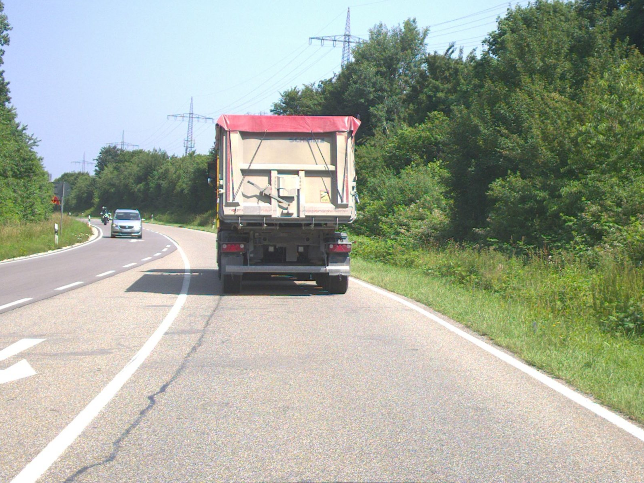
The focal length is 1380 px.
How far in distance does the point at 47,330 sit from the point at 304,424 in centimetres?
818

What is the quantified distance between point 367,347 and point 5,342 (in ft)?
13.7

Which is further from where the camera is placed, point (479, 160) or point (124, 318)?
point (479, 160)

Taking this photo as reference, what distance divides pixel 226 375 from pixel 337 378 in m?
1.10

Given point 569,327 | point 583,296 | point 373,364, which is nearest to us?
point 373,364

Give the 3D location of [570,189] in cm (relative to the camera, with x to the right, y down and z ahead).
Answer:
(654, -135, 3617)

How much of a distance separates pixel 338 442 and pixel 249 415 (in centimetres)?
141

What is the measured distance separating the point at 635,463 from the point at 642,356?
569 centimetres

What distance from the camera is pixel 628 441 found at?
9554 millimetres

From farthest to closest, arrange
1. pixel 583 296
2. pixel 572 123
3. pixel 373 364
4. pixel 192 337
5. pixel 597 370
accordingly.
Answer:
pixel 572 123, pixel 583 296, pixel 192 337, pixel 373 364, pixel 597 370

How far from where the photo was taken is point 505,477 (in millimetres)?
8184

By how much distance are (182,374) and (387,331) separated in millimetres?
5568

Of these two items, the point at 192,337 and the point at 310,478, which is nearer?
the point at 310,478

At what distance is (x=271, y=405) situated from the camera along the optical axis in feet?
36.6

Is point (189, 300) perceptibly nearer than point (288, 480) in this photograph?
No

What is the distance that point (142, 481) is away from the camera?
314 inches

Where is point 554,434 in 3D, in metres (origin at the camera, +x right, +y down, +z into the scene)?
(1.66, 1.37, 9.80)

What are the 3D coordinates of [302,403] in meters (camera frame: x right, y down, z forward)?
(-0.16, 1.31, 11.23)

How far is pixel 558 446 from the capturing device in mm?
9280

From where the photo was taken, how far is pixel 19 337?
16.6 meters

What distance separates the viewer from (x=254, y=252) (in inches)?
1004

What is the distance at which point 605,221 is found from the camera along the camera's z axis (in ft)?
107

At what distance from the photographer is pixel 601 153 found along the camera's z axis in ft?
116
